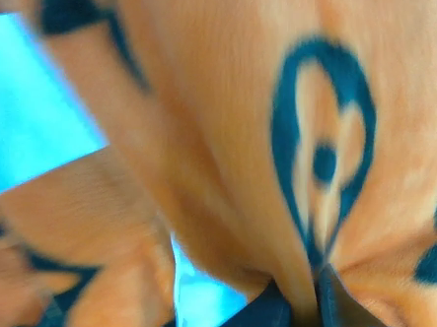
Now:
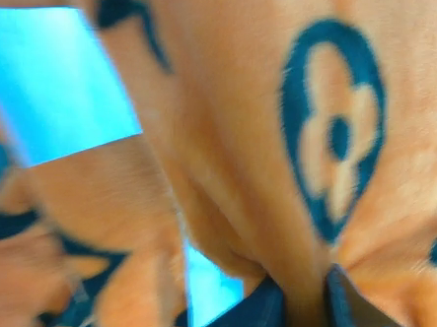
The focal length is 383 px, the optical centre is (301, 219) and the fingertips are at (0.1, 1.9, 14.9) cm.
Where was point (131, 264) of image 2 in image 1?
[104, 279]
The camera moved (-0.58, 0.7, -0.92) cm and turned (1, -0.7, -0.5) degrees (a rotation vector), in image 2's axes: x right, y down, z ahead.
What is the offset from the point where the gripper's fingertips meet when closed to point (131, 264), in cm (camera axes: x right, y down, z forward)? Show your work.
In image 1: (104, 279)
Lens distortion: small
Corrected for the turn = (104, 279) rotated by (-1, 0.7, 0.5) degrees = (109, 284)
Parallax in x = 109 - 131 = -22 px
Pixels from centre = 109 - 301 = -192 px
Depth = (focal length · move right - pixels from centre · move ahead) / parallax = (383 · (-0.58) - (-192) · (-0.92)) / (-22) = (-222.14 - 176.64) / (-22) = -398.78 / (-22) = 18.1 cm
Right of the camera = (x - centre x) · depth / focal length = (131 - 301) · 18.1 / 383 = -8.0 cm
Down from the camera = (y - centre y) · depth / focal length = (264 - 219) · 18.1 / 383 = 2.1 cm
Offset = (right, down, depth) - fingertips = (-8.0, 2.1, 18.1) - (0.1, 1.9, 14.9) = (-8.1, 0.2, 3.2) cm
Between the fingers? no
